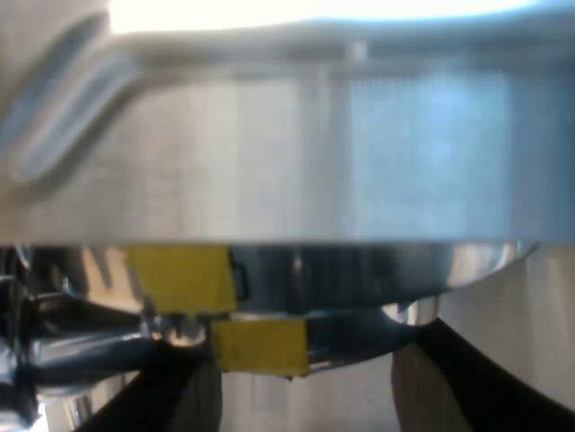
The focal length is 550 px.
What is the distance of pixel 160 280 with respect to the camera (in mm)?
77

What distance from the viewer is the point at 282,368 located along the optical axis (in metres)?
0.088

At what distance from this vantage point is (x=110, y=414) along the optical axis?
0.260 ft

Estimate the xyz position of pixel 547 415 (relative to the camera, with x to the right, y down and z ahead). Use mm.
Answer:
(33, 25, 72)

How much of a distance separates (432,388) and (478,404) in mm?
14

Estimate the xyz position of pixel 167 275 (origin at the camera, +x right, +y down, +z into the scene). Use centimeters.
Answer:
(-1.8, 0.7, 7.6)

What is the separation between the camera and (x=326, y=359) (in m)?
0.090

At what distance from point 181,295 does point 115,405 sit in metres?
0.020

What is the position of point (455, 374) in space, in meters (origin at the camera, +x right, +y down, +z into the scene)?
(0.025, 0.023, 0.086)

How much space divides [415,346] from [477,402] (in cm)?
2.0

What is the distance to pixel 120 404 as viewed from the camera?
82mm

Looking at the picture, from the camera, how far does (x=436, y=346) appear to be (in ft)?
0.312

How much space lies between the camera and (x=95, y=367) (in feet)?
0.304

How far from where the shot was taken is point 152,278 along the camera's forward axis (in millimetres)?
77

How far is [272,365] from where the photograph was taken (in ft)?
0.290

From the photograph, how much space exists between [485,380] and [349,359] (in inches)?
0.84
